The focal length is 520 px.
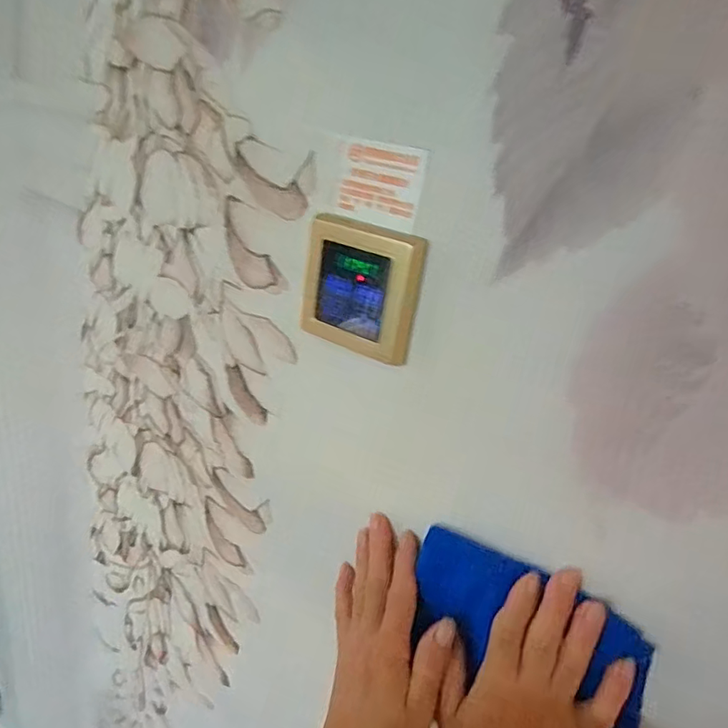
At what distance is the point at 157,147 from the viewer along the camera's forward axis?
44.1 centimetres

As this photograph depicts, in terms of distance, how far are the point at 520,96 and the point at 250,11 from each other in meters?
0.205

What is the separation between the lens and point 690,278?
24.9 cm

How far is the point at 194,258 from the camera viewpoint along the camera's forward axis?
17.82 inches

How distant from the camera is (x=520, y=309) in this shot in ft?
0.983

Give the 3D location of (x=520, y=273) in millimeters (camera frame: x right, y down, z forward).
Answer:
(89, -51, 295)

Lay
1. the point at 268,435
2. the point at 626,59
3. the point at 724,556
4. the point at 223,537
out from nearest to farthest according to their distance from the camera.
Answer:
the point at 626,59 < the point at 724,556 < the point at 268,435 < the point at 223,537

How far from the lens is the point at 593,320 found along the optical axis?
0.279m

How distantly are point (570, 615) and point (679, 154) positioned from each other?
0.263 meters

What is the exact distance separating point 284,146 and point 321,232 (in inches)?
2.94

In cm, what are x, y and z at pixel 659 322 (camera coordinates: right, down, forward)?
(14.9, -2.1, 26.1)

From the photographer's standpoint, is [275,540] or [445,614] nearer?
[445,614]

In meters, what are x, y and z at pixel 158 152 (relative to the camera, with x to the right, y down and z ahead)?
(-0.175, -0.180, 0.440)

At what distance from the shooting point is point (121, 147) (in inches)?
18.41

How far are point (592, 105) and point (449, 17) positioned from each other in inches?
3.67

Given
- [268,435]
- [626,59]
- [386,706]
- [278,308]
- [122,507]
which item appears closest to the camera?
[626,59]

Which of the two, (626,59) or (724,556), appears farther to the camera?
(724,556)

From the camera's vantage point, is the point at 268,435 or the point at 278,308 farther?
the point at 268,435

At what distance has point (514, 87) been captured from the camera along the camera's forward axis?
272 millimetres

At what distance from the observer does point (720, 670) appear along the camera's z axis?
28.6 cm

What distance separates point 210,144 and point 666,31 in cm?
30.9

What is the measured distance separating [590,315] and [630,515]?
0.117 m

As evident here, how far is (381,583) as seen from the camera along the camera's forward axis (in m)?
0.378
